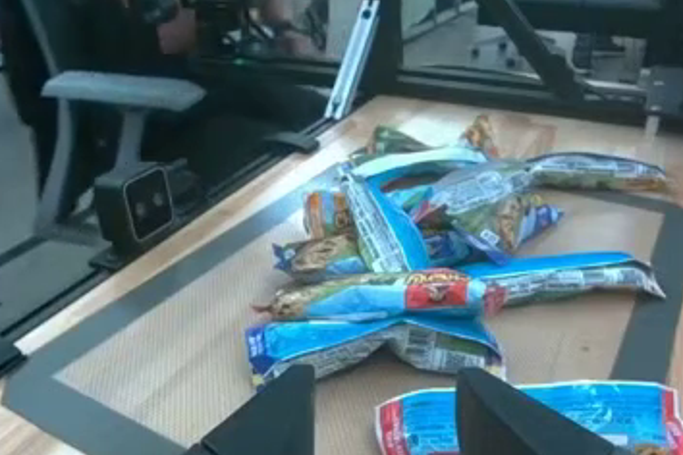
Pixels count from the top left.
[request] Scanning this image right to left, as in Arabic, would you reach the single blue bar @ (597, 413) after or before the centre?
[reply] before
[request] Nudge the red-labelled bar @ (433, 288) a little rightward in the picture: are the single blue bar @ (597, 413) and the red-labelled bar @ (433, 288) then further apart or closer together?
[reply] closer together
